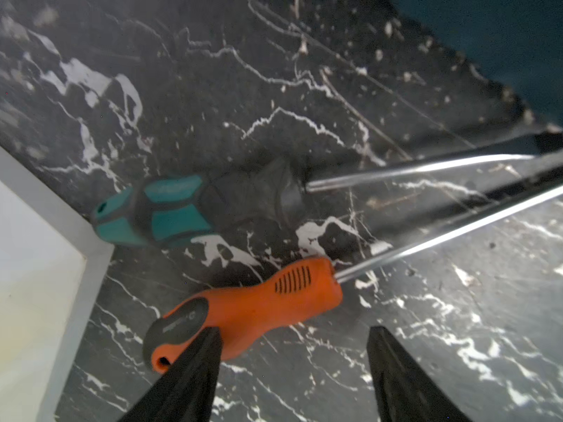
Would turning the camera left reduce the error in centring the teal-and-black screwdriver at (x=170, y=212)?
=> yes
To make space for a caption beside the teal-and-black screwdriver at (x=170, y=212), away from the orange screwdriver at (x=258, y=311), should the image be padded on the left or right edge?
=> left
